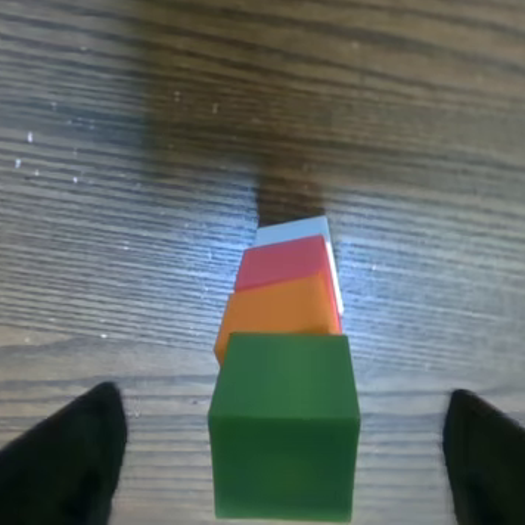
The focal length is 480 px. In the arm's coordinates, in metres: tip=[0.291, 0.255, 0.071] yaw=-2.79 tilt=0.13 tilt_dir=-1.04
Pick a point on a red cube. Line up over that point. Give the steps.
Red cube: at (286, 266)
Going straight down, the gripper lands at: (282, 412)
Gap right in the picture ≈ -0.002 m
Gap up in the picture ≈ 0.016 m
Picture right, in the arm's axes = (cos(yaw), sin(yaw)) = (cos(-2.79), sin(-2.79)) = (-0.939, -0.344)
Picture up, in the arm's axes = (-sin(yaw), cos(yaw)) = (0.344, -0.939)
Move = gap right · picture right + gap up · picture up = -0.002 · (-0.939, -0.344) + 0.016 · (0.344, -0.939) = (0.007, -0.014) m
Goal = tip + move = (0.291, 0.255) + (0.007, -0.014) = (0.298, 0.241) m
Distance to move = √(0.007² + (-0.014)²) = 0.016 m
Lined up to begin with (within 0.02 m)? 0.016 < 0.02, so yes
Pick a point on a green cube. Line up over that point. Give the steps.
Green cube: at (286, 422)
Going straight down, the gripper lands at: (282, 412)
Gap right in the picture ≈ 0.000 m
Gap up in the picture ≈ 0.009 m (measured parallel to the ground, though from here the point appears below the landing spot)
Picture right, in the arm's axes = (cos(yaw), sin(yaw)) = (cos(-2.79), sin(-2.79)) = (-0.939, -0.344)
Picture up, in the arm's axes = (-sin(yaw), cos(yaw)) = (0.344, -0.939)
Move = gap right · picture right + gap up · picture up = 0.000 · (-0.939, -0.344) + 0.009 · (0.344, -0.939) = (0.003, -0.008) m
Goal = tip + move = (0.291, 0.255) + (0.003, -0.008) = (0.294, 0.247) m
Distance to move = √(0.003² + (-0.008)²) = 0.009 m
Lined up to begin with (within 0.02 m)? 0.009 < 0.02, so yes
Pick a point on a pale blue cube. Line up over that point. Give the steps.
Pale blue cube: at (294, 229)
Going straight down, the gripper lands at: (282, 412)
Gap right in the picture ≈ 0.000 m
Gap up in the picture ≈ 0.015 m
Picture right, in the arm's axes = (cos(yaw), sin(yaw)) = (cos(-2.79), sin(-2.79)) = (-0.939, -0.344)
Picture up, in the arm's axes = (-sin(yaw), cos(yaw)) = (0.344, -0.939)
Move = gap right · picture right + gap up · picture up = 0.000 · (-0.939, -0.344) + 0.015 · (0.344, -0.939) = (0.005, -0.014) m
Goal = tip + move = (0.291, 0.255) + (0.005, -0.014) = (0.296, 0.241) m
Distance to move = √(0.005² + (-0.014)²) = 0.015 m
Lined up to begin with (within 0.02 m)? 0.015 < 0.02, so yes
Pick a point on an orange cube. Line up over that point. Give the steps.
Orange cube: at (276, 313)
Going straight down, the gripper lands at: (282, 412)
Gap right in the picture ≈ -0.003 m
Gap up in the picture ≈ 0.013 m
Picture right, in the arm's axes = (cos(yaw), sin(yaw)) = (cos(-2.79), sin(-2.79)) = (-0.939, -0.344)
Picture up, in the arm's axes = (-sin(yaw), cos(yaw)) = (0.344, -0.939)
Move = gap right · picture right + gap up · picture up = -0.003 · (-0.939, -0.344) + 0.013 · (0.344, -0.939) = (0.007, -0.011) m
Goal = tip + move = (0.291, 0.255) + (0.007, -0.011) = (0.298, 0.244) m
Distance to move = √(0.007² + (-0.011)²) = 0.013 m
Lined up to begin with (within 0.02 m)? 0.013 < 0.02, so yes
